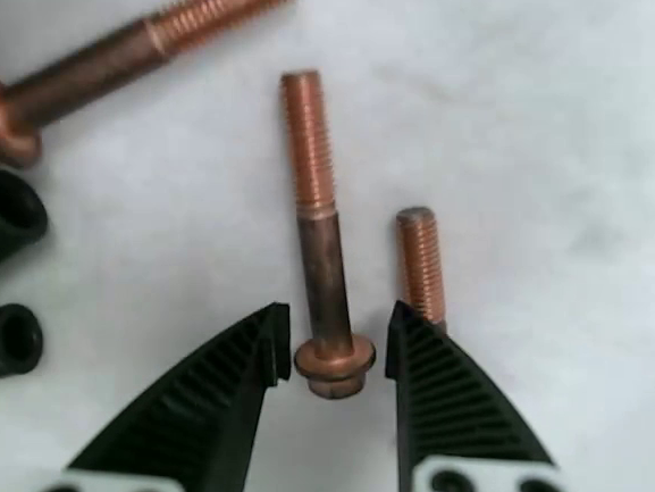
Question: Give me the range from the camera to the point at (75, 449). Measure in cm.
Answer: 15.5 cm.

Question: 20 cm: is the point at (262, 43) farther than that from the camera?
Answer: No.

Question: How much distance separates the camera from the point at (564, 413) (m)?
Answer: 0.153 m.

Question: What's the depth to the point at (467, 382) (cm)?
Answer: 10.3 cm.

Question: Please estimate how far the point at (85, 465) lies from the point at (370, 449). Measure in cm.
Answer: 9.7 cm.

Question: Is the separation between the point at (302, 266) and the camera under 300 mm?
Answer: Yes.

